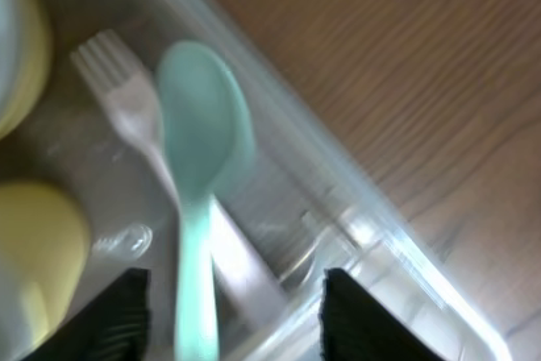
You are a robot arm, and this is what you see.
### After going 20 cm forward, am I still short of the spoon?
nope

